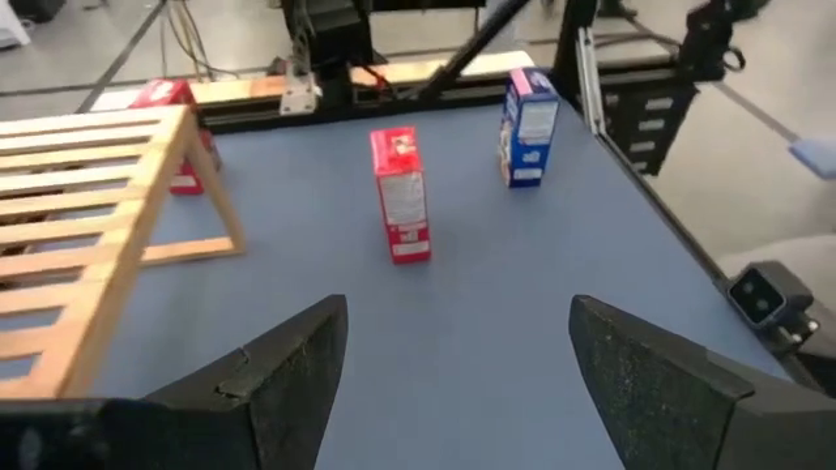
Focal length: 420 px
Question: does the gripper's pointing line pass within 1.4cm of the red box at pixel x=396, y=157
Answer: no

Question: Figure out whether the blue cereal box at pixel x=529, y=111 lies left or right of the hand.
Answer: right

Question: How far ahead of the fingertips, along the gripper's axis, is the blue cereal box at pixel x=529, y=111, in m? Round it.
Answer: 0.37m

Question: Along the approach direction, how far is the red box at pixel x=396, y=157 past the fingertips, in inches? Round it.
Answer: 11in

